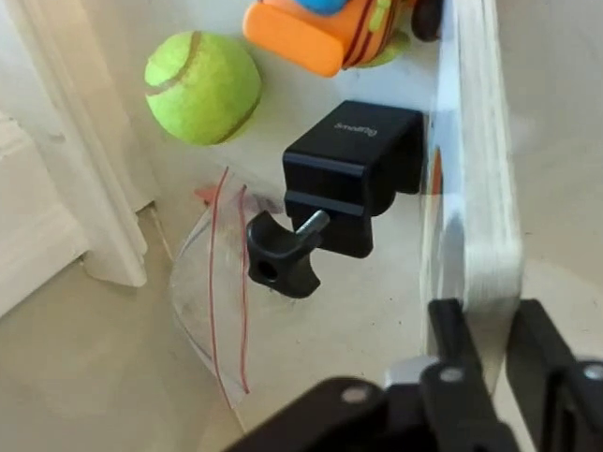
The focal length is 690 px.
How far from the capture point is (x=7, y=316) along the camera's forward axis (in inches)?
19.32

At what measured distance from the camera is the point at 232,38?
1.348ft

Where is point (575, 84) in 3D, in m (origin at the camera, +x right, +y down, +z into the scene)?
(0.129, -0.067, 0.317)

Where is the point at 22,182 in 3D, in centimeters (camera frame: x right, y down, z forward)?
(-18.1, -2.7, 46.8)

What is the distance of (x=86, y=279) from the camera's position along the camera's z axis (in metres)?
0.538

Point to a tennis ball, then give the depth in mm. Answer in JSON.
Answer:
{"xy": [202, 87], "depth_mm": 385}

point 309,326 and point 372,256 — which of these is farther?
point 309,326

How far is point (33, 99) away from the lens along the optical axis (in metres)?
0.437

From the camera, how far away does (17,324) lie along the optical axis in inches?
19.54

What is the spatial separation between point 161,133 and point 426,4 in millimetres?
247

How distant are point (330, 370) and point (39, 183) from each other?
0.854 ft

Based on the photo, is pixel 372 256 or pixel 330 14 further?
pixel 372 256

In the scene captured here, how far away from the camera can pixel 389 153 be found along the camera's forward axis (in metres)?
0.348

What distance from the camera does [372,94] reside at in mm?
385

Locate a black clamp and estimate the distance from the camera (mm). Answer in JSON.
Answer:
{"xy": [351, 163], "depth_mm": 335}

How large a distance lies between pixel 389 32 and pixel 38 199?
278 millimetres

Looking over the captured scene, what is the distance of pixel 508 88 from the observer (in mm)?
337

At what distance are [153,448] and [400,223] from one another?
1.077 feet

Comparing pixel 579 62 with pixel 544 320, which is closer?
pixel 544 320

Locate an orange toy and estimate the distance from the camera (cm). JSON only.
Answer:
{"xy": [342, 0], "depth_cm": 29.9}

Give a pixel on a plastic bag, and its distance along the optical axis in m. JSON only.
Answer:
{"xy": [220, 290], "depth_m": 0.419}
